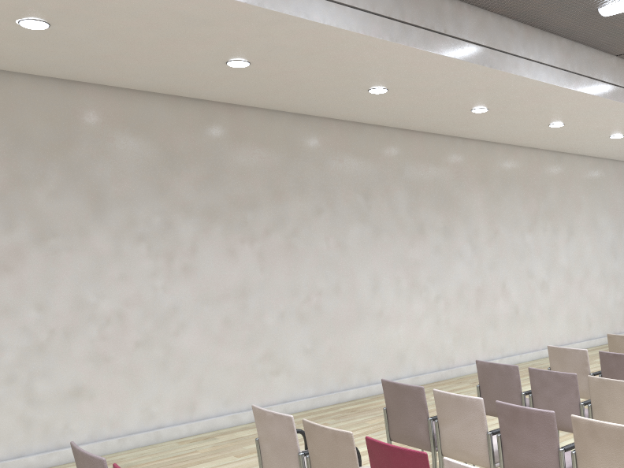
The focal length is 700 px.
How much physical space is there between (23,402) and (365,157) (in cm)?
493

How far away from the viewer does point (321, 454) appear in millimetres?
4173

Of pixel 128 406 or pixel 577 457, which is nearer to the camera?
pixel 577 457

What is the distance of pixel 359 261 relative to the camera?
29.2 feet

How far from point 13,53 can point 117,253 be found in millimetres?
2045

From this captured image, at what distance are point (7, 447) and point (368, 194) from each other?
16.5 feet

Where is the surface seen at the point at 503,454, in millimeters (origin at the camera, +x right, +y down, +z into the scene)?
(1306, 1499, 4668)

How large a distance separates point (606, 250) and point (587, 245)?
0.72m

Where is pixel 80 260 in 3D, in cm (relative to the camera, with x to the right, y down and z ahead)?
(-215, 25, 660)

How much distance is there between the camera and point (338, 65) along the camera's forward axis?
6.04m

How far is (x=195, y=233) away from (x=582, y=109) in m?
4.71

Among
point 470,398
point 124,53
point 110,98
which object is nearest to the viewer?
point 470,398

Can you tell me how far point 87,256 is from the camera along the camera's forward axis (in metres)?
6.64

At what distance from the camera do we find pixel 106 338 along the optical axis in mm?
6744

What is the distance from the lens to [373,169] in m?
9.09

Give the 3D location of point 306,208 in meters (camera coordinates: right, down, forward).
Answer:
(-0.07, -0.30, 8.36)

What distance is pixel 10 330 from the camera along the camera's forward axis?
20.3 feet

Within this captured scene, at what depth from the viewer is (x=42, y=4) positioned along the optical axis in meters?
4.52

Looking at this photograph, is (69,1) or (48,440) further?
(48,440)

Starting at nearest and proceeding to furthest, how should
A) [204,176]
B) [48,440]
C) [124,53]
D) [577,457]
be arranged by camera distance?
[577,457] → [124,53] → [48,440] → [204,176]

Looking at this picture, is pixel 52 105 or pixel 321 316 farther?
pixel 321 316

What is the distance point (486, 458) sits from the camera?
15.7 feet

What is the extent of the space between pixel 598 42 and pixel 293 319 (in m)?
4.48
